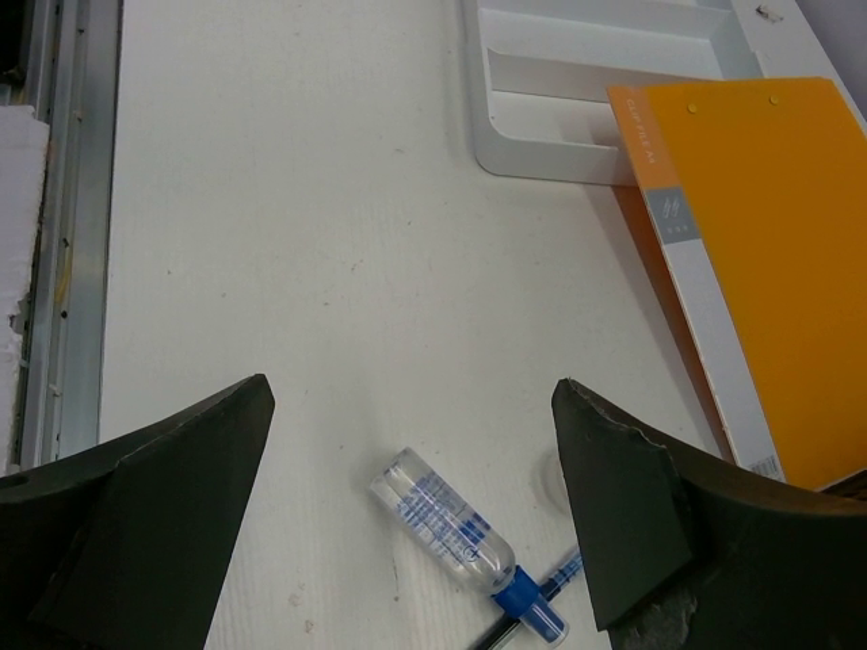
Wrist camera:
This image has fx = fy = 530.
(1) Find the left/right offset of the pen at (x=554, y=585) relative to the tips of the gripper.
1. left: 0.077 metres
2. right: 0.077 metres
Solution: 2.
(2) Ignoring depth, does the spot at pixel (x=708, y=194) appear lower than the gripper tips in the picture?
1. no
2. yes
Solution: 1.
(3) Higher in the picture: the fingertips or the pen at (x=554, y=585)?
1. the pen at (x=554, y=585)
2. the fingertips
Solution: 2.
